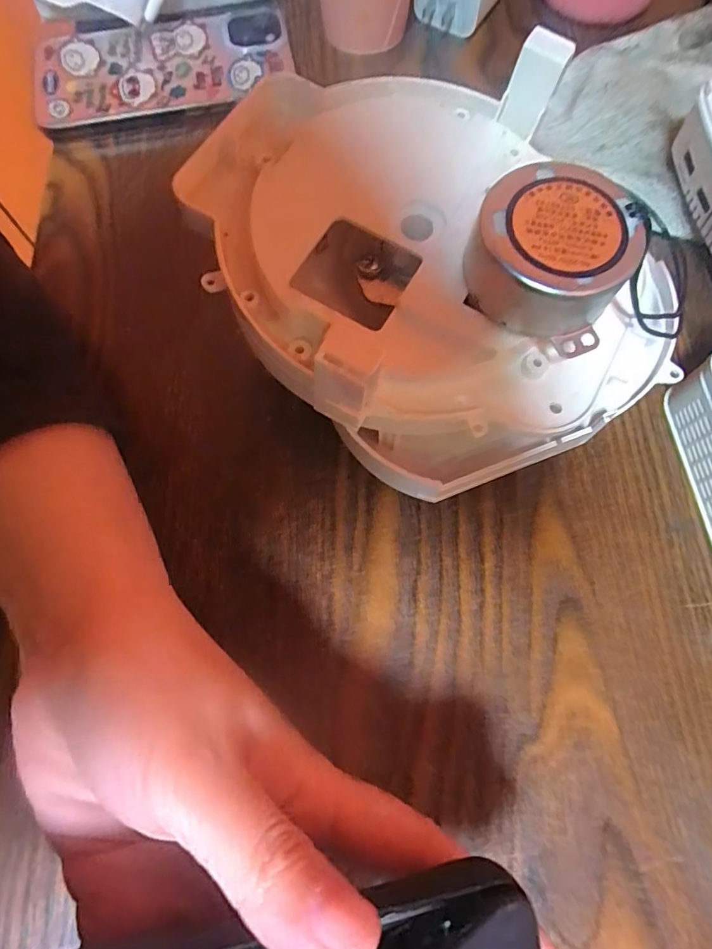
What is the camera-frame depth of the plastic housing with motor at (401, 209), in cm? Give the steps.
Edge pixels: (287, 73), (466, 491)
True size across the line of sight ~ 17.7 cm
Apparent size = sqrt((466 - 287)**2 + (491 - 73)**2) = 455 px
Focal length ~ 500 px
Depth = focal length * true size / apparent size = 500 * 17.7 / 455 = 19.5 cm
